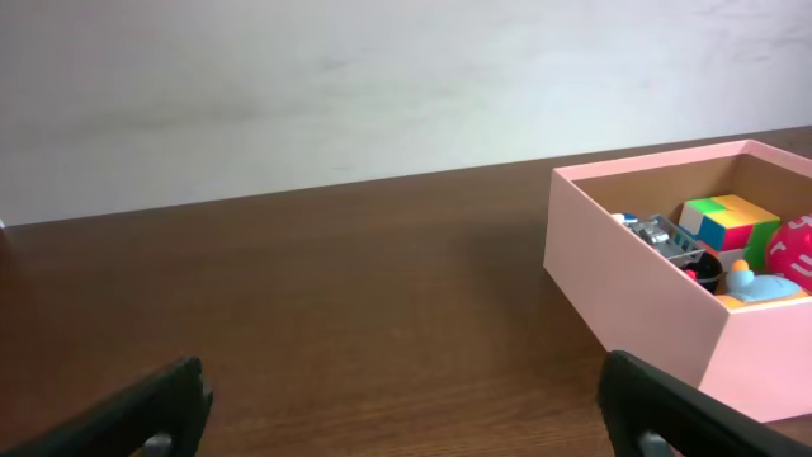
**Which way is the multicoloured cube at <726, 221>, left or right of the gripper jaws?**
Right.

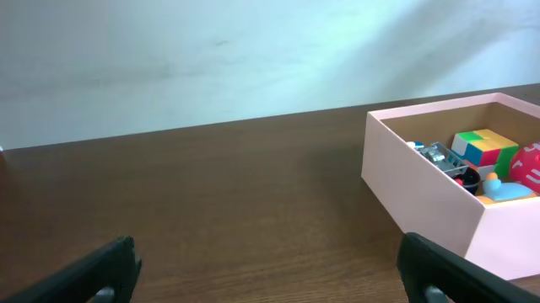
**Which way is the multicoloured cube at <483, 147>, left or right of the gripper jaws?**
Right.

